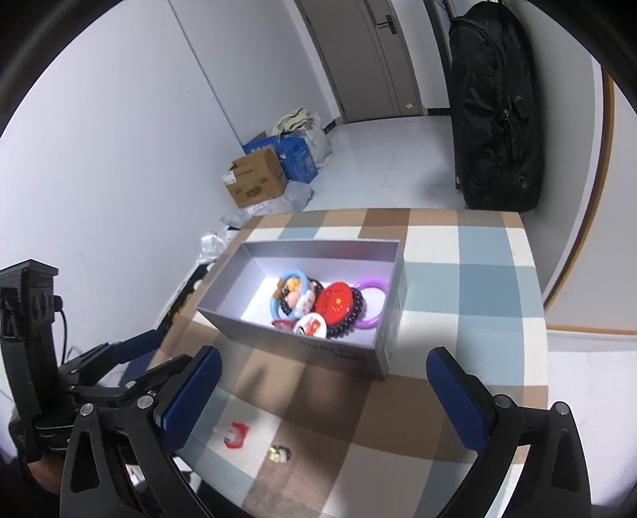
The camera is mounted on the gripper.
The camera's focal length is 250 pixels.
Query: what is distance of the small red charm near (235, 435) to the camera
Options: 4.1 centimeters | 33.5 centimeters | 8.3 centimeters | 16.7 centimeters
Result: 16.7 centimeters
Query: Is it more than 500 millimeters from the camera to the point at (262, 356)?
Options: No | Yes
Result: No
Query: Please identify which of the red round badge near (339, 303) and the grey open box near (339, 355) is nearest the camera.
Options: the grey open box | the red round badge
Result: the grey open box
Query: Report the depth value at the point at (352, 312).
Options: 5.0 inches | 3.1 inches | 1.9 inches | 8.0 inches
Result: 8.0 inches
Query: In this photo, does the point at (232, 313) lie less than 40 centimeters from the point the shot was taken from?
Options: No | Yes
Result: Yes
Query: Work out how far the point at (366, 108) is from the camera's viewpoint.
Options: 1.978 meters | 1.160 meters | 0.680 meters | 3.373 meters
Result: 1.978 meters
